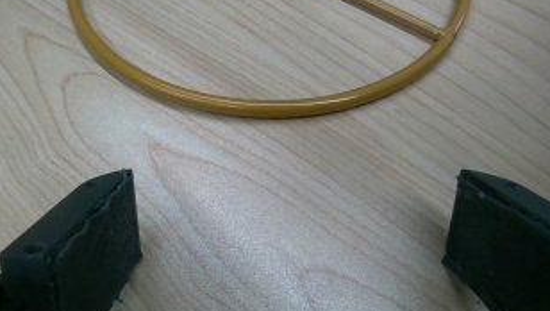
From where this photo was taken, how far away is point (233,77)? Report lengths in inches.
Roughly 5.1 in from the viewpoint.
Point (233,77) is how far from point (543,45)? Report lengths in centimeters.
They're about 11.0 cm apart.
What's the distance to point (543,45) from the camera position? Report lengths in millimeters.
It's 140 mm away.
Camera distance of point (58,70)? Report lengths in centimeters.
About 13.1 cm from the camera.
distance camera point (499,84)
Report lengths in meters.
Point (499,84) sits about 0.131 m away.
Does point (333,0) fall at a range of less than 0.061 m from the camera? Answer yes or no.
No.
